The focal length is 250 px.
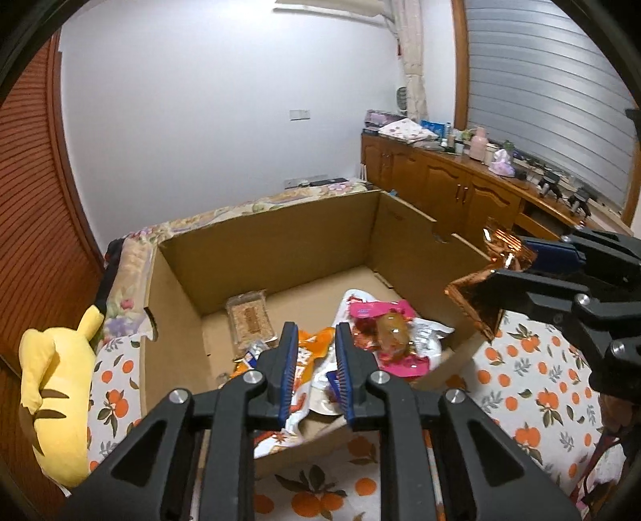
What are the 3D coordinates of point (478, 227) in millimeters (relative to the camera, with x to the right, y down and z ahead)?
(960, -229, 1235)

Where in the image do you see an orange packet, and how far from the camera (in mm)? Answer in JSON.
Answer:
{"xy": [317, 341], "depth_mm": 256}

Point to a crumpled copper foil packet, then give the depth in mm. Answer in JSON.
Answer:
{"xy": [478, 302], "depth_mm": 97}

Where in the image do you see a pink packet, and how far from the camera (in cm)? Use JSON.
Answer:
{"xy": [401, 363], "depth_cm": 22.9}

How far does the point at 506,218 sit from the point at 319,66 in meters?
1.780

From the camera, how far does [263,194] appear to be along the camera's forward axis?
2.038 metres

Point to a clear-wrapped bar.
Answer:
(250, 317)

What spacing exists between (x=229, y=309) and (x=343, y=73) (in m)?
2.187

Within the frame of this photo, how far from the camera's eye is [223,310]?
0.319 meters

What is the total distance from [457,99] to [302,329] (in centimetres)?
202.5

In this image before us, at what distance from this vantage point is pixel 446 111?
1.494m

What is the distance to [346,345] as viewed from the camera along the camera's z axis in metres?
0.101

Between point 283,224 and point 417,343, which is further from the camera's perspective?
point 283,224

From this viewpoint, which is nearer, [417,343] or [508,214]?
[417,343]

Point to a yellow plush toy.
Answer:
(56, 381)

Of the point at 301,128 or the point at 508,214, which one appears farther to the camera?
the point at 301,128

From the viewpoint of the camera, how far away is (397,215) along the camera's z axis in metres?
0.313

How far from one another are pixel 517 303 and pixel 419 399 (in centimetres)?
6.1

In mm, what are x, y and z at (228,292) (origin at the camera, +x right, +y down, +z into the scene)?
(-119, 36, 311)

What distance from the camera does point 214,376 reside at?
0.787ft

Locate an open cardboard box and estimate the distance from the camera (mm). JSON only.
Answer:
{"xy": [281, 245], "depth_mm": 311}

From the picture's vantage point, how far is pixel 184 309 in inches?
9.89

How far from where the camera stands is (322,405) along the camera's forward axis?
0.207 metres
